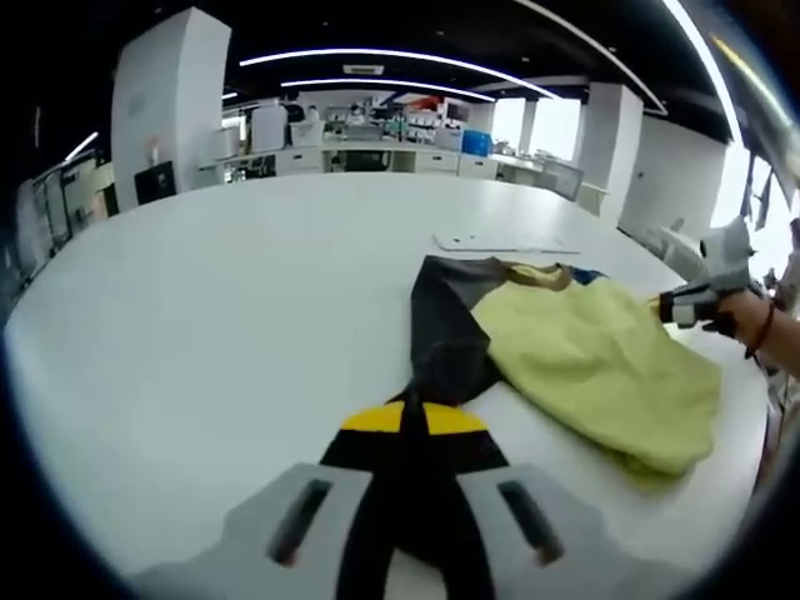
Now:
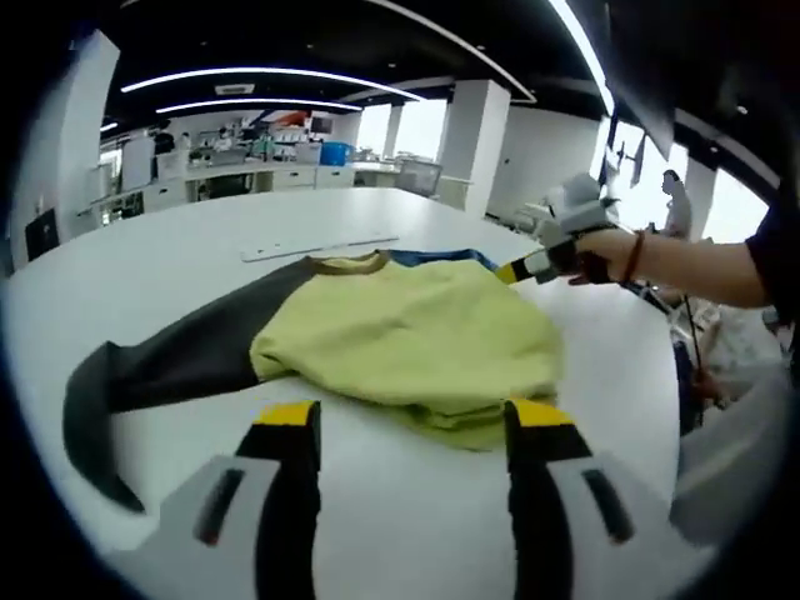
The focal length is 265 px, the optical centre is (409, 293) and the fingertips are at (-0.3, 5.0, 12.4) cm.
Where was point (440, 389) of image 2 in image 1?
[647, 443]
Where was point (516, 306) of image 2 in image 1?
[684, 358]
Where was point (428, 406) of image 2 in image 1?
[638, 458]
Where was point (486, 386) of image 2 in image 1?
[679, 446]
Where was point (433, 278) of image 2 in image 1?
[614, 309]
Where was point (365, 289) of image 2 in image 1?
[556, 307]
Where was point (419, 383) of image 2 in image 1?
[624, 428]
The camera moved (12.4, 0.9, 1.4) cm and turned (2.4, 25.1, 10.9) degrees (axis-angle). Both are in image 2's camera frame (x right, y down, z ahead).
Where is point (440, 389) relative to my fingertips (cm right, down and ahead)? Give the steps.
Match in image 1: (647, 443)
Lens distortion: too large to triangulate
Estimated depth ≈ 16.7 cm
Right of the camera ≈ 2.0 cm
Down from the camera ≈ 6.4 cm
Offset = (right, down, depth) - fingertips = (2.0, 6.4, 16.7) - (-0.3, 5.0, 12.4) = (2.3, 1.4, 4.3) cm
Would the fingertips close on that exact spot? no
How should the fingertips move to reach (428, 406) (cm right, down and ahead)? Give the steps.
Match in image 1: (638, 458)
Lens distortion: too large to triangulate
Estimated depth ≈ 16.6 cm
Right of the camera ≈ 1.2 cm
Down from the camera ≈ 7.6 cm
Offset = (right, down, depth) - fingertips = (1.2, 7.6, 16.6) - (-0.3, 5.0, 12.4) = (1.5, 2.6, 4.2) cm
Would the fingertips close on that exact spot? no
